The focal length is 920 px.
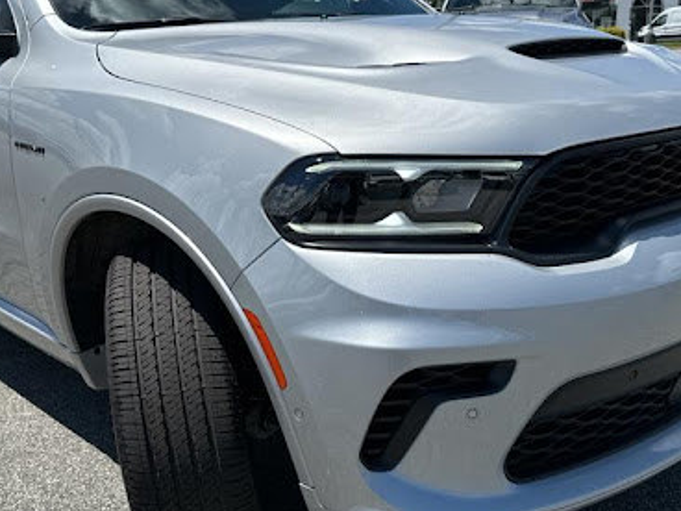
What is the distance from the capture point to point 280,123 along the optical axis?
71.0 inches

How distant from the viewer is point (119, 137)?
2.09 m

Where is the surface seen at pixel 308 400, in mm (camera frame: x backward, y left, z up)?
(-1766, 63, -281)

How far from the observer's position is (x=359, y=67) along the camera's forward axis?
6.58ft

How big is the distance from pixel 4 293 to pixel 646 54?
6.58ft

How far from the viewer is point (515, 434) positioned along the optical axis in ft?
5.87

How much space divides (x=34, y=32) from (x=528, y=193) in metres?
1.53

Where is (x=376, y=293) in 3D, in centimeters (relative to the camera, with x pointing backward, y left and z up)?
(-167, -7, -7)

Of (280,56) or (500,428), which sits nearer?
(500,428)

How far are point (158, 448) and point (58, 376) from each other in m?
1.72

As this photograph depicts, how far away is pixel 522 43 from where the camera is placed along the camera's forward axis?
225 centimetres

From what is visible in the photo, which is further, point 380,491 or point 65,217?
point 65,217

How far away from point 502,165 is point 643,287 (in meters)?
0.38

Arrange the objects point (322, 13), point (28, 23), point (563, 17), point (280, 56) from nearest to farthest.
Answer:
1. point (280, 56)
2. point (28, 23)
3. point (322, 13)
4. point (563, 17)

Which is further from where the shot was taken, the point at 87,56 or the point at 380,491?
the point at 87,56

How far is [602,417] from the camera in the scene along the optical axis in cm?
197

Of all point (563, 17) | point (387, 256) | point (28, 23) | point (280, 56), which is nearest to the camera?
point (387, 256)

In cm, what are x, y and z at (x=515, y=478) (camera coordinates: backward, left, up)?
(-186, -35, -45)

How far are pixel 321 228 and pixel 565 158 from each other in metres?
0.49

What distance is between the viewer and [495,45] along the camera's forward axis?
2232mm

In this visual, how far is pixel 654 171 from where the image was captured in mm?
1974

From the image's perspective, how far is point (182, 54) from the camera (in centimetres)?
221

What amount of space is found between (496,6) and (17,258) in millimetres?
10043
